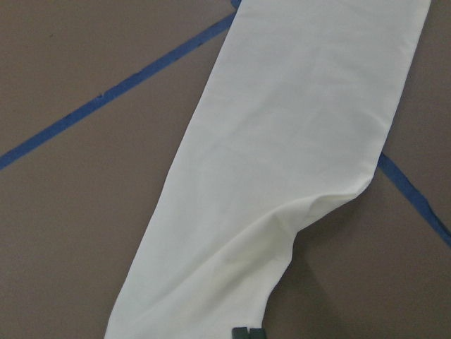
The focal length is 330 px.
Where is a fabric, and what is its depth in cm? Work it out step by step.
Position in the image: (285, 135)
Edges: (185, 136), (345, 201)
Apparent span = √((345 − 185)² + (201 − 136)²) = 173 px
Real span ≈ 11.8 cm
Distance from the camera = focal length × real span ÷ apparent span = 330 × 11.8 ÷ 173 = 22.5 cm
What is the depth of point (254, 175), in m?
0.221
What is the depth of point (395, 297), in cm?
19.5
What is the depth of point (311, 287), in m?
0.200
